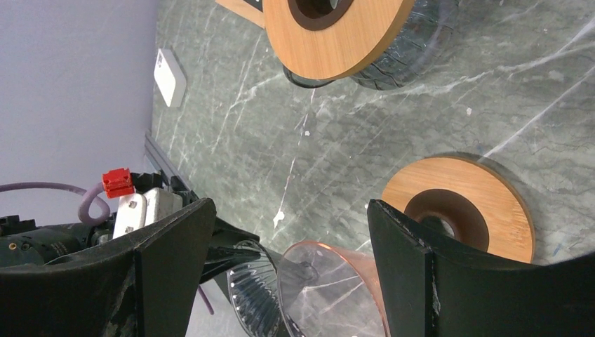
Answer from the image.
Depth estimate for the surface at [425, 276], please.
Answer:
8.0 cm.
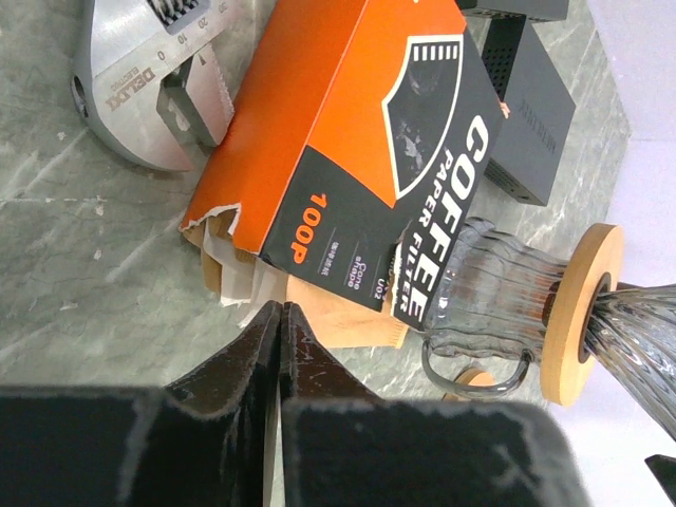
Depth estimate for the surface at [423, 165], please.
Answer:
20.3 cm.
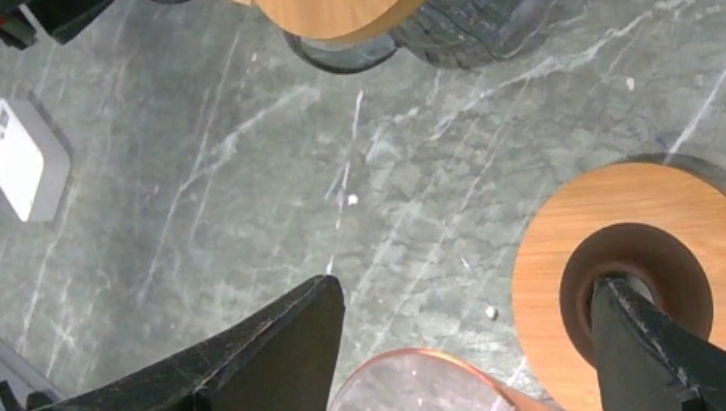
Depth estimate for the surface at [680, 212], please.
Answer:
26.2 cm.
